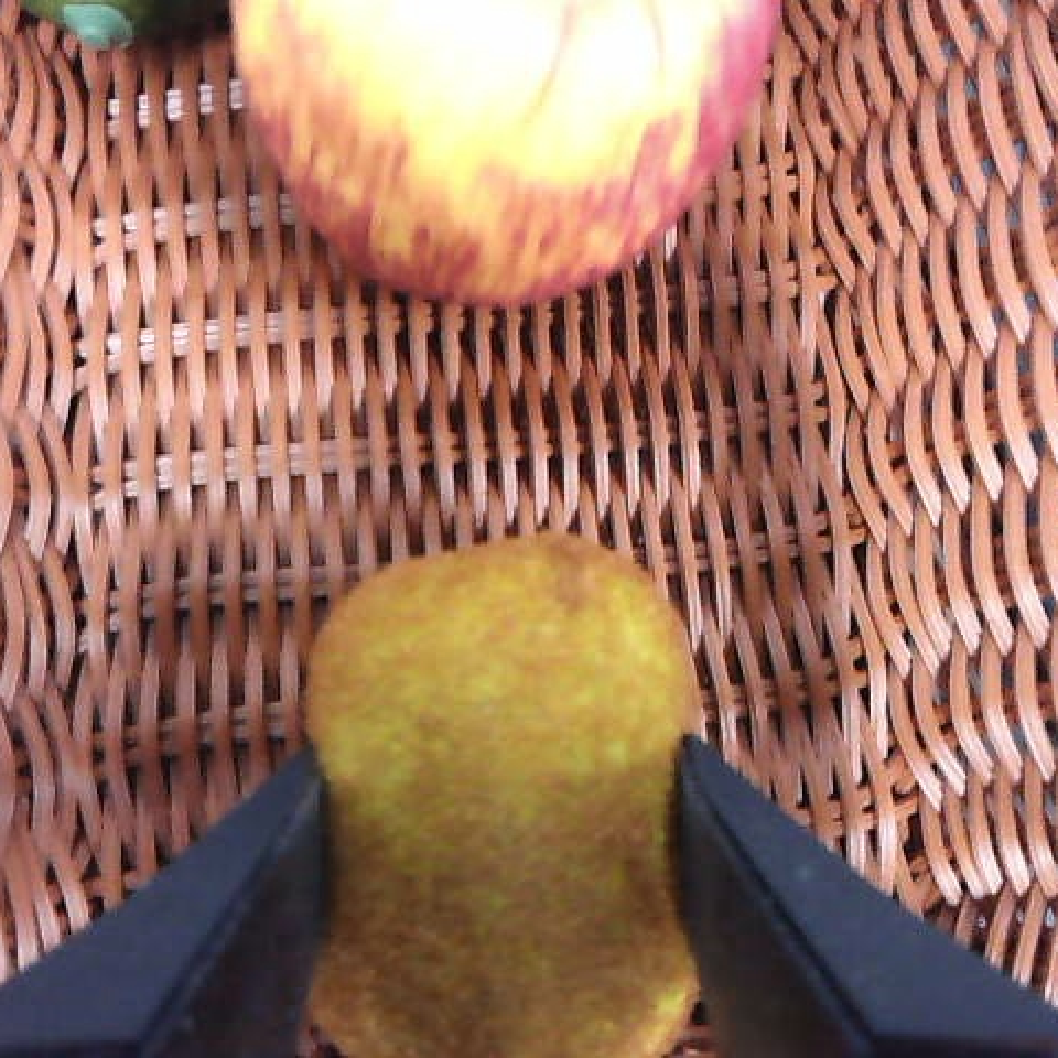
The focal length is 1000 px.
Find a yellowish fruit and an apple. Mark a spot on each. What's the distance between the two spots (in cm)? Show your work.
Yellowish fruit: pixel (501, 781), depth ≈ 10.9 cm
Apple: pixel (501, 133), depth ≈ 11.7 cm
Gap in the image plane ≈ 7.3 cm
Depth gap = 11.7 - 10.9 = 0.8 cm
Distance = sqrt(gap in the image plane^2 + depth gap^2) = sqrt(7.3^2 + 0.8^2) = 7.3 cm
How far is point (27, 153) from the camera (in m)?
0.162
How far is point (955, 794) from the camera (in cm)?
15.6
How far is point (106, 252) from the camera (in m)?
0.171
